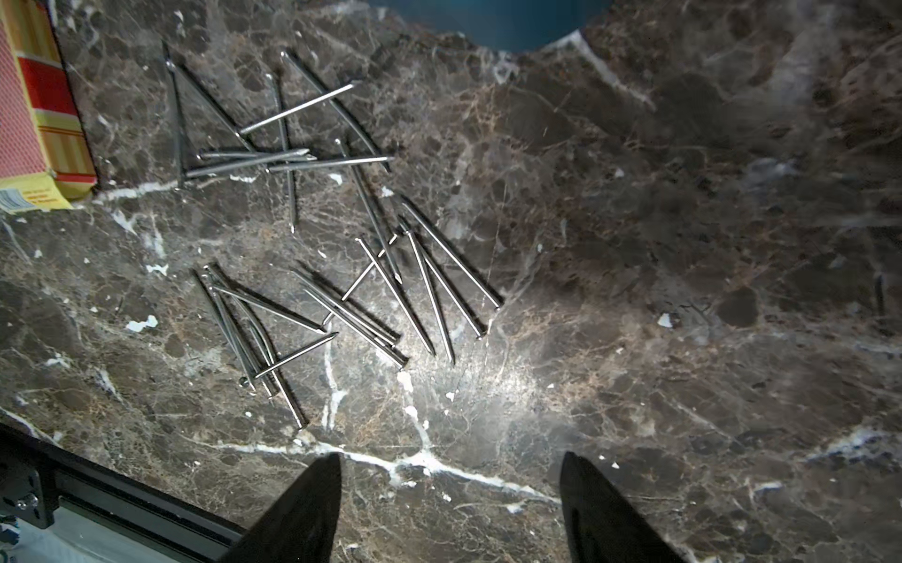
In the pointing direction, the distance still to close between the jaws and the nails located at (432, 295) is 0.089m.
